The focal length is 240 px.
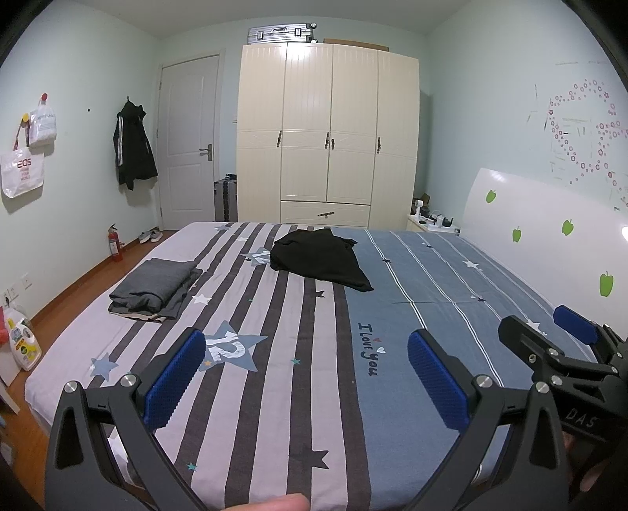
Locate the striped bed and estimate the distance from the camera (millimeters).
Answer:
[431,275], 971 millimeters

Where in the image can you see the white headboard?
[550,235]

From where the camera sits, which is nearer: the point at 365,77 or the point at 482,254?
the point at 482,254

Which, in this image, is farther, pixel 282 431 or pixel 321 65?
pixel 321 65

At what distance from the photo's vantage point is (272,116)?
177.0 centimetres

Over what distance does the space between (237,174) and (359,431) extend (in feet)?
6.698

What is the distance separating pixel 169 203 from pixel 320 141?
6.658ft

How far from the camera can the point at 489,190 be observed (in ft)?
4.131

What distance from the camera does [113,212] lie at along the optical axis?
186.1cm

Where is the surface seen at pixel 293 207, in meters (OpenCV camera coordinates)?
(-0.135, -0.416, 2.079)

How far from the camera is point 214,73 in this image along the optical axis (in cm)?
203.3

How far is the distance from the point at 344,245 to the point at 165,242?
3.159 ft

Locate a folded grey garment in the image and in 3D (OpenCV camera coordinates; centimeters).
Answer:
[156,286], at (-48.8, 10.1, 65.9)

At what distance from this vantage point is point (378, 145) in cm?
185.6

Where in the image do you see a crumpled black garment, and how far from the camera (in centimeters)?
(320, 259), 95.2 centimeters

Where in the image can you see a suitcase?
(281, 31)

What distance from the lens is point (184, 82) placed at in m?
2.050

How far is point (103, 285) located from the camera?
1.493 m

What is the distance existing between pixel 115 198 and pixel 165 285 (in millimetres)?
2069

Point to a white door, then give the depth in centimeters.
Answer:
(190,142), 234.7 centimeters

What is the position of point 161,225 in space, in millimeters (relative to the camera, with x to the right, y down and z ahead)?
(-1925, -386, 2712)

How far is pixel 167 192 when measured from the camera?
2570 mm
